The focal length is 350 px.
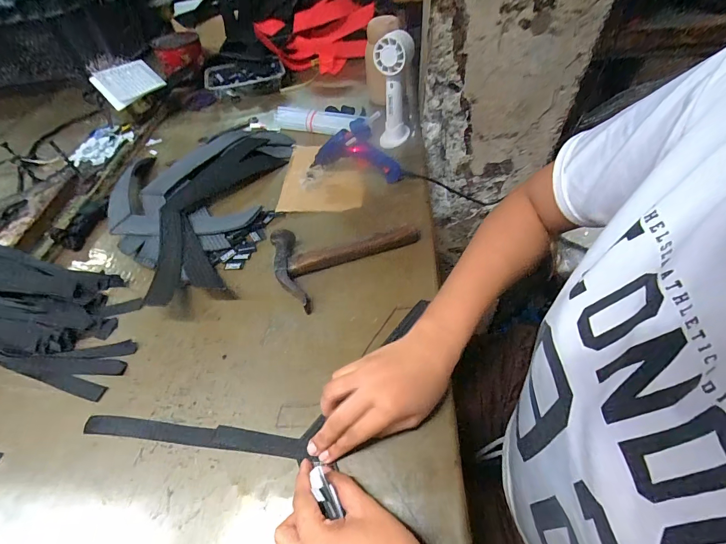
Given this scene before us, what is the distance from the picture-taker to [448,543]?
271mm

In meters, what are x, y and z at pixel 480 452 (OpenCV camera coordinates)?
(0.145, 0.223, 0.436)

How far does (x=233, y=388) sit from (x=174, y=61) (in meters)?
0.86

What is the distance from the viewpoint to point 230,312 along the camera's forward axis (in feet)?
1.40

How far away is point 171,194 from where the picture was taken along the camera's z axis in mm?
556

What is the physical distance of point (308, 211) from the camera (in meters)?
0.53

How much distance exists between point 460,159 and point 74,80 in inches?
40.23

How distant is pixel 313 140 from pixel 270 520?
0.59 meters

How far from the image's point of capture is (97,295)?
45.7 centimetres

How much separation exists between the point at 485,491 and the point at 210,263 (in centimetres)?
44.2

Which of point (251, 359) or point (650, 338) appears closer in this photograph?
point (650, 338)

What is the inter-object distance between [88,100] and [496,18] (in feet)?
3.09

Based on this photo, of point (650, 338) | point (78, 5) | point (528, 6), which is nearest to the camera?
point (650, 338)

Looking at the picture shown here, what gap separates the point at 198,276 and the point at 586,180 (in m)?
0.44

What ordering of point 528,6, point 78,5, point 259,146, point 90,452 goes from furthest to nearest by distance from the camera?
point 78,5 > point 259,146 > point 528,6 > point 90,452

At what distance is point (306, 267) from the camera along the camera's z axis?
444 mm

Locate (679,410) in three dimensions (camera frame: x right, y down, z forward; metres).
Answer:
(0.169, 0.074, 0.189)

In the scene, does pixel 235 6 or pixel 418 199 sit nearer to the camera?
pixel 418 199

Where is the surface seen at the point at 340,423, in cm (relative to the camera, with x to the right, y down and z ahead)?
(-1.9, 12.7, 29.5)

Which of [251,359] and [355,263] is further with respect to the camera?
[355,263]

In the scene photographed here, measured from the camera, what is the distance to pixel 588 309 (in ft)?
0.82

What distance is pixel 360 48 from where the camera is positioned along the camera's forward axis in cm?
83.2

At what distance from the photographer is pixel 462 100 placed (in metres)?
0.52
